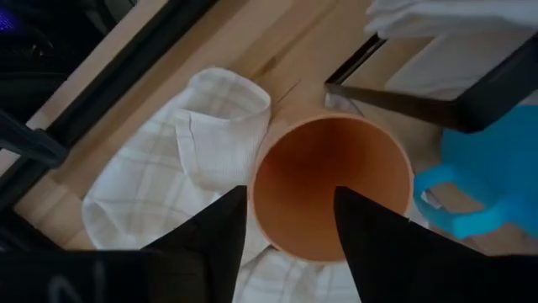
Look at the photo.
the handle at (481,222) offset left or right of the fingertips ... 10 cm right.
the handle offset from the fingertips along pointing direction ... 2 cm.
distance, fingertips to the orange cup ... 12 cm.
